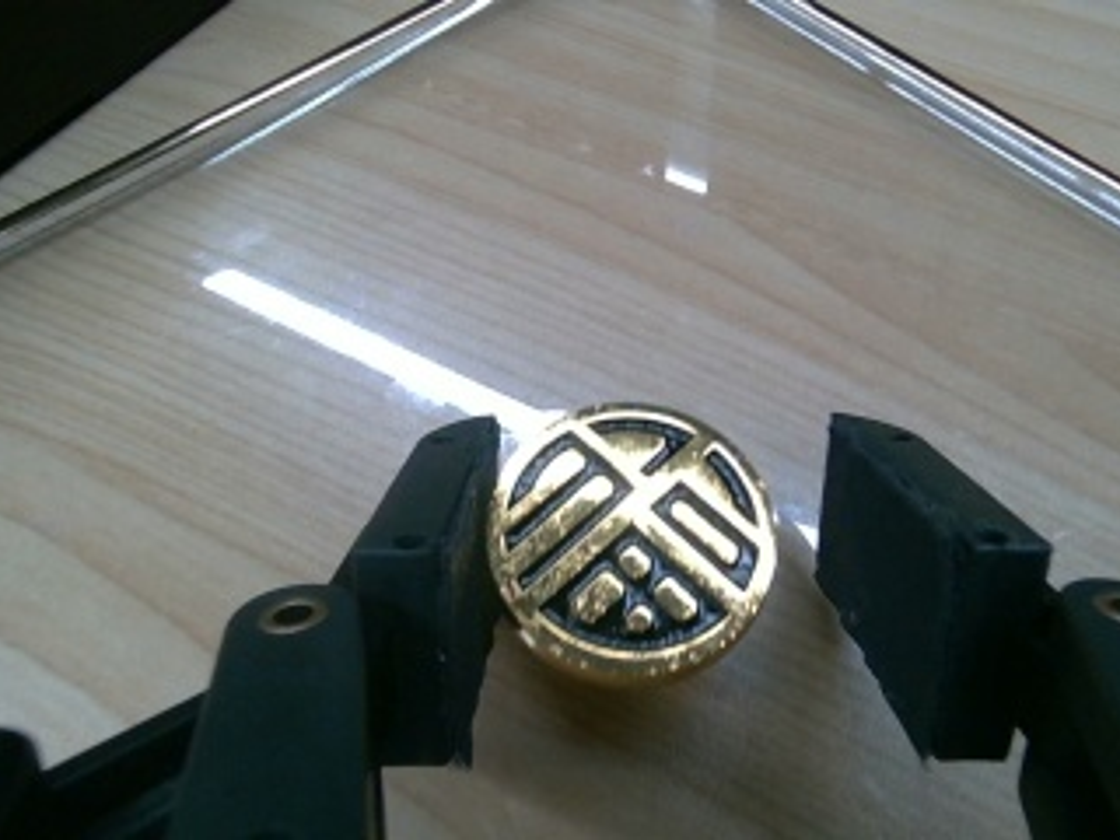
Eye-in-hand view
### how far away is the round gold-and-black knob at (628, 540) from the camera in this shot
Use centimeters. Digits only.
7.9

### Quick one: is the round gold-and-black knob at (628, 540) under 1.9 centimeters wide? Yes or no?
no

